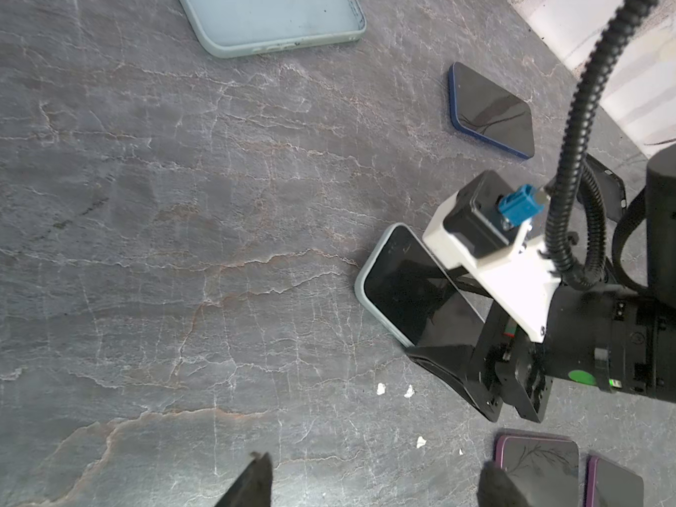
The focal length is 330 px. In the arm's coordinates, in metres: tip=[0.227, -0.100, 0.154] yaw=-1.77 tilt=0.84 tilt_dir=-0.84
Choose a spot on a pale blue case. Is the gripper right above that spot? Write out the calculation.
Pale blue case: at (246, 20)
Spot straight below the gripper: (243, 404)
Offset right in the image ≈ -0.015 m
Offset up in the image ≈ 0.255 m
Image right, in the arm's axes = (cos(yaw), sin(yaw)) = (cos(-1.77), sin(-1.77)) = (-0.198, -0.980)
Image up, in the arm's axes = (-sin(yaw), cos(yaw)) = (0.980, -0.198)
Move = offset right × image right + offset up × image up = -0.015 × (-0.198, -0.980) + 0.255 × (0.980, -0.198) = (0.253, -0.036) m
New position = tip + move = (0.227, -0.100) + (0.253, -0.036) = (0.480, -0.136) m
Distance to move = √(0.253² + (-0.036)²) = 0.256 m
Lined up (within 0.02 m)? 0.256 ≥ 0.02, so no
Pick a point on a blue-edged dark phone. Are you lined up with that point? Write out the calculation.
Blue-edged dark phone: at (489, 114)
Spot straight below the gripper: (243, 404)
Offset right in the image ≈ 0.250 m
Offset up in the image ≈ 0.280 m
Image right, in the arm's axes = (cos(yaw), sin(yaw)) = (cos(-1.77), sin(-1.77)) = (-0.198, -0.980)
Image up, in the arm's axes = (-sin(yaw), cos(yaw)) = (0.980, -0.198)
Move = offset right × image right + offset up × image up = 0.250 × (-0.198, -0.980) + 0.280 × (0.980, -0.198) = (0.225, -0.300) m
New position = tip + move = (0.227, -0.100) + (0.225, -0.300) = (0.452, -0.400) m
Distance to move = √(0.225² + (-0.300)²) = 0.375 m
Lined up (within 0.02 m)? 0.375 ≥ 0.02, so no
